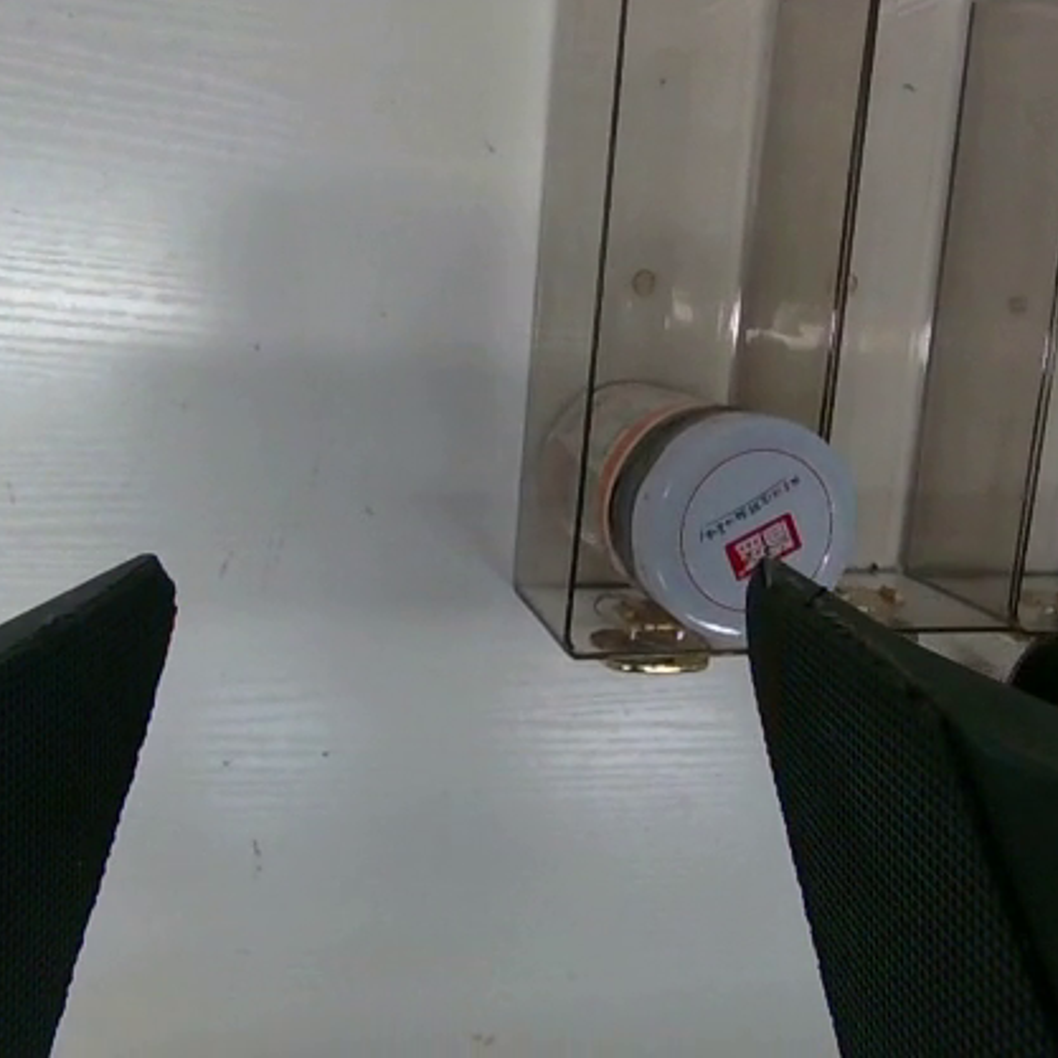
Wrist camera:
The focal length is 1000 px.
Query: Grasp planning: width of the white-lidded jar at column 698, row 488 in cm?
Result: 7.4
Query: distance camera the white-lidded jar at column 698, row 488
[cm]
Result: 25.7
